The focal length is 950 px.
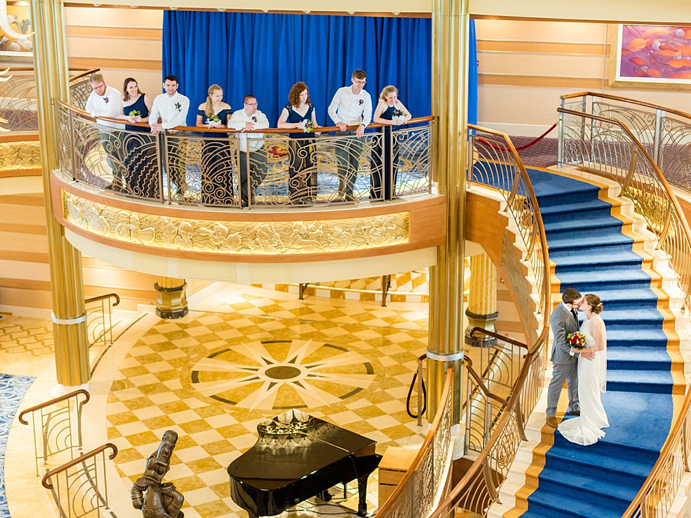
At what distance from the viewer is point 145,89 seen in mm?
15610

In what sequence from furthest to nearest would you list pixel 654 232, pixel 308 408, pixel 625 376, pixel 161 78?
pixel 161 78
pixel 308 408
pixel 654 232
pixel 625 376

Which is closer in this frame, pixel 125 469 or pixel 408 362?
pixel 125 469

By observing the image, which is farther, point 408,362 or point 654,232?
point 408,362

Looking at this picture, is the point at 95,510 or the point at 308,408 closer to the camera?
the point at 95,510

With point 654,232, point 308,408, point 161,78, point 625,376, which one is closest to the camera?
point 625,376

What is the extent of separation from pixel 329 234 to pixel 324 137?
1.05 meters

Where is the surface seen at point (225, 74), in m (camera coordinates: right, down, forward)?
(-1.85, -2.85, 14.62)

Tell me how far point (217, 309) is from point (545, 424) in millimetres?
8698

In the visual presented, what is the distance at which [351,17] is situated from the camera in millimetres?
13998

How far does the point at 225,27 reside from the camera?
1448cm

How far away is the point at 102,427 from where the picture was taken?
12.2 meters

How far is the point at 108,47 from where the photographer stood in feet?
51.1

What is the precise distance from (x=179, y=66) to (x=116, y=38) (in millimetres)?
1440

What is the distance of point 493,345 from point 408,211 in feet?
17.4

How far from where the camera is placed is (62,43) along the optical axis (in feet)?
37.9

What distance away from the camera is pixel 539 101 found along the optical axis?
14418mm

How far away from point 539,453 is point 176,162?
4.83 m

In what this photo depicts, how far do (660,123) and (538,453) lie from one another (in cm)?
497

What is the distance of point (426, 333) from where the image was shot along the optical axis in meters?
15.2

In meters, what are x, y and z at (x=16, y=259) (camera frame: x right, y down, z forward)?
(-5.68, 0.00, 16.36)

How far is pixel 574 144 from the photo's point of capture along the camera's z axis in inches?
481

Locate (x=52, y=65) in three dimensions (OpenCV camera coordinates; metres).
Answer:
(-3.58, -2.36, 11.58)
